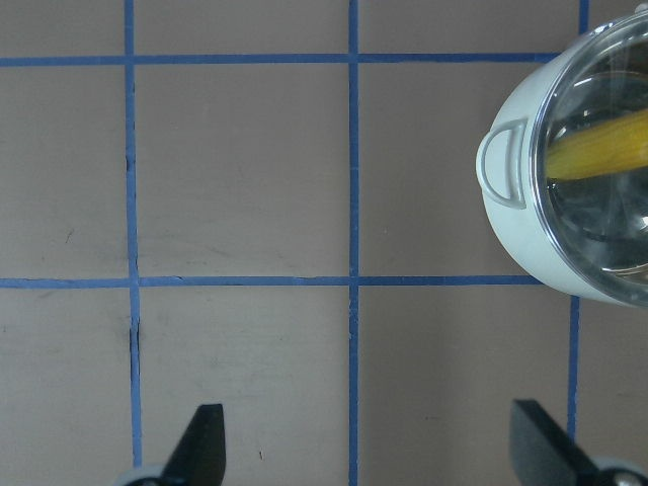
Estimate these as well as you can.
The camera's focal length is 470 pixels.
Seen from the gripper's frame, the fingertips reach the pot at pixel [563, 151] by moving 20.1 centimetres right, 11.3 centimetres up and 27.5 centimetres forward.
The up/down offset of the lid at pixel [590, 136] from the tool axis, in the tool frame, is 12.7 centimetres up.
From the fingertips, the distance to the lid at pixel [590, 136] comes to 37.6 centimetres.
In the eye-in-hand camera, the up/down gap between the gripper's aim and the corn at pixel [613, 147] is 11.6 centimetres up.
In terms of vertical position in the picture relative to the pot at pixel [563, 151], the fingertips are further down.
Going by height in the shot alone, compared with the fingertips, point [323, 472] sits lower.
